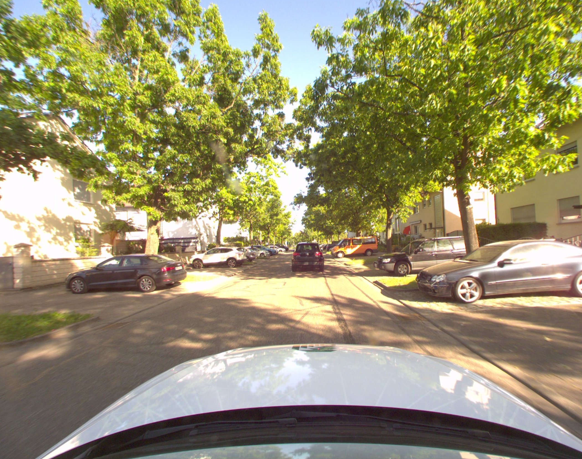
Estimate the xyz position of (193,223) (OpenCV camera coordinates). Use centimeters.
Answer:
(-1162, -61, 3342)

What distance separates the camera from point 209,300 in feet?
26.1

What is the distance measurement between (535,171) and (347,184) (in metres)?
12.0

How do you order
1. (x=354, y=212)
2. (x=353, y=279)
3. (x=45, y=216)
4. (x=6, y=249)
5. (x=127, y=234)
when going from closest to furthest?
(x=353, y=279), (x=6, y=249), (x=45, y=216), (x=127, y=234), (x=354, y=212)

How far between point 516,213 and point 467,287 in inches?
618

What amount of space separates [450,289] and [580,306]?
89.4 inches

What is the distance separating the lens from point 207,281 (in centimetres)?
1266

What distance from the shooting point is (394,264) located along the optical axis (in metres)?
11.4

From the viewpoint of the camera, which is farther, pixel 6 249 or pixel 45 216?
pixel 45 216

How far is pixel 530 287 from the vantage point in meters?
5.89

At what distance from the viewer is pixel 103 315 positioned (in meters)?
7.00

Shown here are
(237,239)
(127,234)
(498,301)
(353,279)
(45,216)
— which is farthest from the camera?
(237,239)

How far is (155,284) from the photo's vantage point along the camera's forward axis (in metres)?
10.4

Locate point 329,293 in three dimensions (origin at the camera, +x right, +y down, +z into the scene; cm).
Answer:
(122, 194, 809)

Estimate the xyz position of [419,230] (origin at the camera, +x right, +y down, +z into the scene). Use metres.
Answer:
(16.40, 0.15, 32.88)

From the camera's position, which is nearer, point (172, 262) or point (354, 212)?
point (172, 262)

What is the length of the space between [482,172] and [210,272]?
14591 millimetres

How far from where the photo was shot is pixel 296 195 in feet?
105

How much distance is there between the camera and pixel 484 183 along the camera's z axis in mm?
9983

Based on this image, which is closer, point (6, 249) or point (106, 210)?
point (6, 249)

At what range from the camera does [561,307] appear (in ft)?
16.0

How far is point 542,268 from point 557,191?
1250 centimetres

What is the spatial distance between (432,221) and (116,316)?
3028 cm
